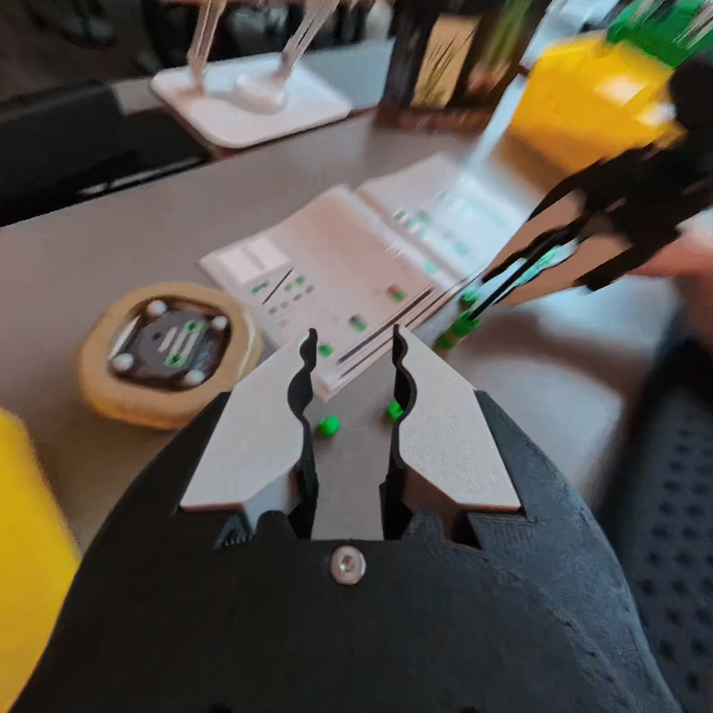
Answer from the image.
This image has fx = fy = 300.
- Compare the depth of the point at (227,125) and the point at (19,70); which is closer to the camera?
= point at (227,125)
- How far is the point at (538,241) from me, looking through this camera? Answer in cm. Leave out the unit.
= 27.6
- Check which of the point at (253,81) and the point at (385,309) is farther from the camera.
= point at (253,81)
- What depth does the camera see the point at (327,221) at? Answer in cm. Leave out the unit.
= 31.6
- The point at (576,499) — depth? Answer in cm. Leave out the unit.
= 6.3
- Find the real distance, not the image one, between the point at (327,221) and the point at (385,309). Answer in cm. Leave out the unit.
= 11.6
